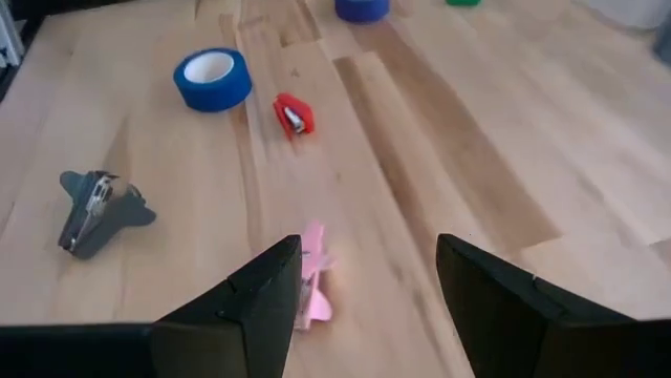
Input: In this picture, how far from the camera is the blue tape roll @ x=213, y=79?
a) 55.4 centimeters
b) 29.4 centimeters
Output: b) 29.4 centimeters
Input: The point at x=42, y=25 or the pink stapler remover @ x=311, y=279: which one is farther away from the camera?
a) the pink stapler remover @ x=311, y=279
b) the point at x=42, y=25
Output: b) the point at x=42, y=25
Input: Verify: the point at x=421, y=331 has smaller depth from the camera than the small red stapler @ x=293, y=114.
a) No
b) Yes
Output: b) Yes
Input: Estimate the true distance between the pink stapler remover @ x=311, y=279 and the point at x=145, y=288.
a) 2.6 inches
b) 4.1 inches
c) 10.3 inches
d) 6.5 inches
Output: b) 4.1 inches
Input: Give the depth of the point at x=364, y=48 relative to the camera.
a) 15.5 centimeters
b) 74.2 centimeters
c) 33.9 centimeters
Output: c) 33.9 centimeters
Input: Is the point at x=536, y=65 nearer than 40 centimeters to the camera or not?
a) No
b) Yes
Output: b) Yes
